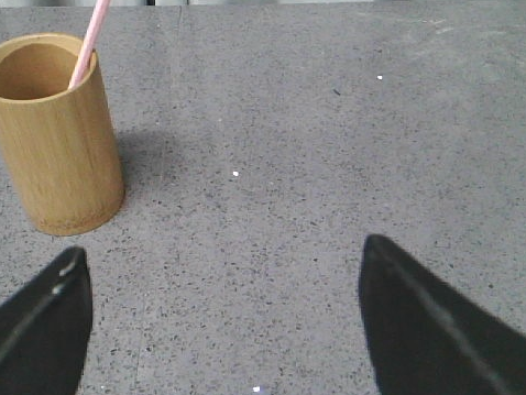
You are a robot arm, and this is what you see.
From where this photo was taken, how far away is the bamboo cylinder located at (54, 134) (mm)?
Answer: Approximately 342 mm.
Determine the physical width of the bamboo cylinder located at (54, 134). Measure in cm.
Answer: It's about 7.4 cm across.
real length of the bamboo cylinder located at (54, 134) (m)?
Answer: About 0.147 m.
